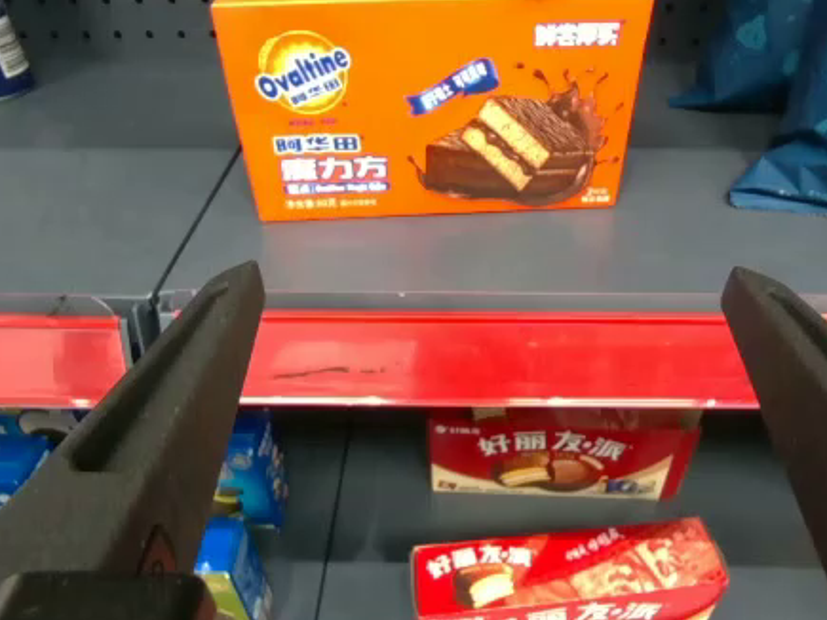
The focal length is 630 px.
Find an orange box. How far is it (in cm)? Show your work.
Pixel: (426, 92)
Edges: (230, 99), (635, 90)
Size in the image = sqrt((635 - 230)^2 + (99 - 90)^2) = 405 px
True size: about 17.4 cm
Distance = focal length * true size / size in the image = 630 * 17.4 / 405 = 27.1 cm
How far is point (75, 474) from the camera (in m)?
0.075
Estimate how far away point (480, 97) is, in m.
0.271
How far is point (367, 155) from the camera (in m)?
0.284
